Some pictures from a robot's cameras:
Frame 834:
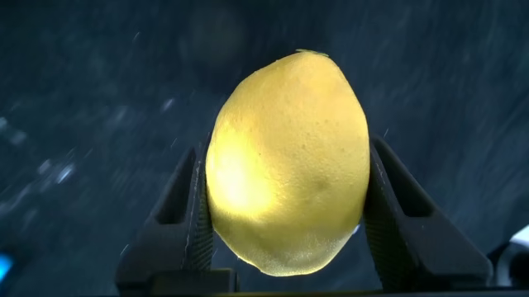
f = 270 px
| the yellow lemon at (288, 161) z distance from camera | 0.084 m |
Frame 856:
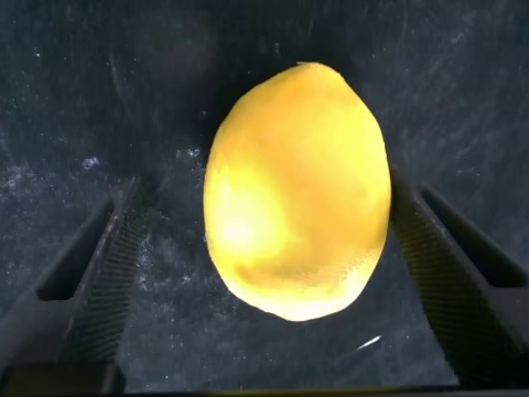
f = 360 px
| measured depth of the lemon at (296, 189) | 0.103 m |
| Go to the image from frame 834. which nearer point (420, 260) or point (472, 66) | point (420, 260) |
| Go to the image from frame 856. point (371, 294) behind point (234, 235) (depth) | 0.108 m |
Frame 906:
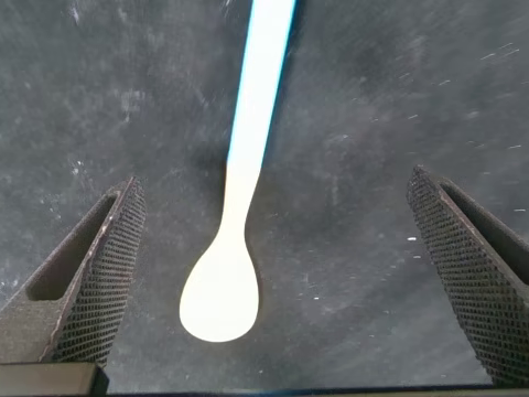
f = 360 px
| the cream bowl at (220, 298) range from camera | 0.190 m |
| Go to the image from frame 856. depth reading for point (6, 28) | 0.098 m |
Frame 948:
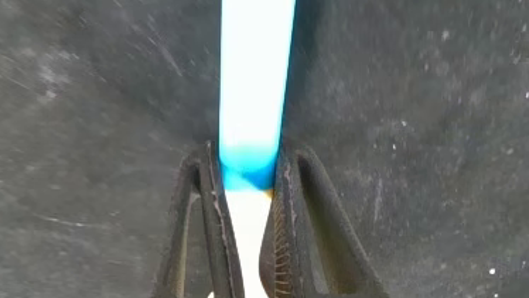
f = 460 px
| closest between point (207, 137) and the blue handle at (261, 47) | the blue handle at (261, 47) |
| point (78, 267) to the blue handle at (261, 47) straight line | 0.100 m |
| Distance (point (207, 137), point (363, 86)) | 0.044 m |
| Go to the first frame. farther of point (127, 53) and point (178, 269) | point (127, 53) |
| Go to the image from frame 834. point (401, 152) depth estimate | 0.239 m |
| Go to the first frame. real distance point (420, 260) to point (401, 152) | 0.193 m |
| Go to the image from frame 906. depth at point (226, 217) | 0.172 m |
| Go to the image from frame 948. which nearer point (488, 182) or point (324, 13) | point (324, 13) |
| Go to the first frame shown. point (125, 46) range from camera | 0.132 m |
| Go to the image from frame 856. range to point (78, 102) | 0.114 m |
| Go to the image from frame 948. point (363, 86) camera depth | 0.127 m |
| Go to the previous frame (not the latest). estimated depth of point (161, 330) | 0.204 m |
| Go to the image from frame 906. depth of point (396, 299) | 0.213 m |
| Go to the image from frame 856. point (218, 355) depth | 0.185 m |
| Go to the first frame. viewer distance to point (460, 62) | 0.224 m |
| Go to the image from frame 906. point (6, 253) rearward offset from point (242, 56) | 0.025 m |
